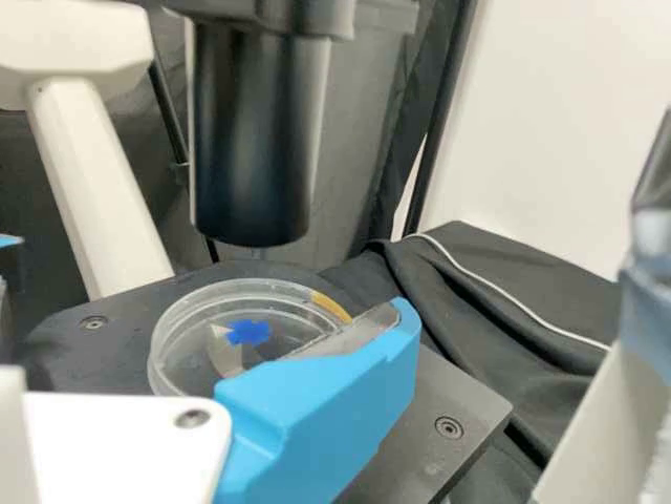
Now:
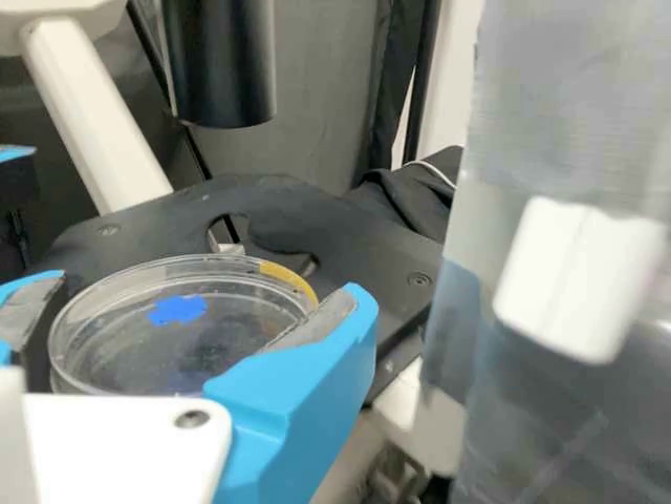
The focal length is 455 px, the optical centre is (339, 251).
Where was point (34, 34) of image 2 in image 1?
[43, 93]
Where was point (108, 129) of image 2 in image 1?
[112, 205]
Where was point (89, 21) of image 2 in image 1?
[105, 82]
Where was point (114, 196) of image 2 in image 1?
[109, 281]
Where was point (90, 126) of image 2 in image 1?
[93, 200]
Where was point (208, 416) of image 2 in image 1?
on the gripper
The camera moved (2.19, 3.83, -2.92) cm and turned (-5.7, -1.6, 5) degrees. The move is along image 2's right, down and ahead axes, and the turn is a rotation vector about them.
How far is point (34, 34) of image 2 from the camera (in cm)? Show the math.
Match in image 1: (43, 93)
Lens distortion: small
Without the rotation = (43, 93) rotated by (5.7, 1.6, -5) degrees = (35, 71)
Parallax in y = 71 - 34 = 37 px
Pixels from centre = 71 - 251 = -180 px
Depth = (focal length × move down - pixels from centre × move ahead) / parallax = (455 × 3.83 - (-180) × (-2.92)) / 37 = (1742.65 - 525.6) / 37 = 1217.05 / 37 = 32.9 cm
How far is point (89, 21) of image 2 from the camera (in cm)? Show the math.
Match in image 1: (105, 82)
Lens distortion: small
Without the rotation = (105, 82) rotated by (5.7, 1.6, -5) degrees = (96, 53)
Parallax in y = 53 - 21 = 32 px
Pixels from centre = 53 - 251 = -198 px
Depth = (focal length × move down - pixels from centre × move ahead) / parallax = (455 × 3.83 - (-198) × (-2.92)) / 32 = (1742.65 - 578.16) / 32 = 1164.49 / 32 = 36.4 cm
